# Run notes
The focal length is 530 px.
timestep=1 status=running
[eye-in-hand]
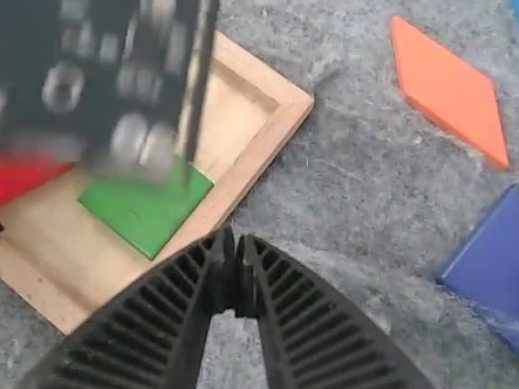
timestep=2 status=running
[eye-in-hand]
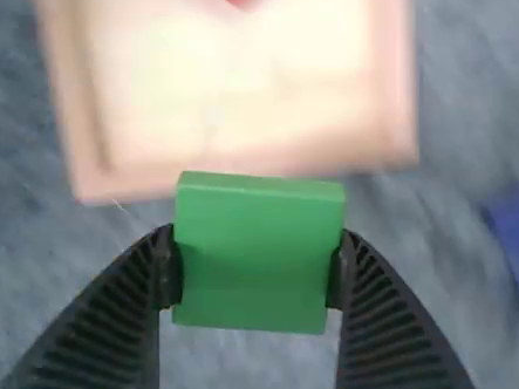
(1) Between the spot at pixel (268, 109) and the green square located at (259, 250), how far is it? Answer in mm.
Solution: 81
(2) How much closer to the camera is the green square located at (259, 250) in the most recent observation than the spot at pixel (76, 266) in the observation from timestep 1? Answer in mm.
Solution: 69
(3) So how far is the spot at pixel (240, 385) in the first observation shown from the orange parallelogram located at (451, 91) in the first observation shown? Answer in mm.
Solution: 133
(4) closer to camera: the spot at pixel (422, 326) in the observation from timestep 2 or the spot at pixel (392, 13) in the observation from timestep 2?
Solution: spot at pixel (422, 326) in the observation from timestep 2
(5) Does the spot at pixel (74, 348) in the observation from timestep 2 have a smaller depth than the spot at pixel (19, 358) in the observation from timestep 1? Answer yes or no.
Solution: yes
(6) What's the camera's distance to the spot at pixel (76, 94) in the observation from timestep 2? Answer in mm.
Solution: 184
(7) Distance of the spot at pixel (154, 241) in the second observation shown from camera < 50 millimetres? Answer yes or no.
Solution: no
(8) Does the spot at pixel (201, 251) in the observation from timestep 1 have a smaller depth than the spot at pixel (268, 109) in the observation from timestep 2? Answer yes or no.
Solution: yes
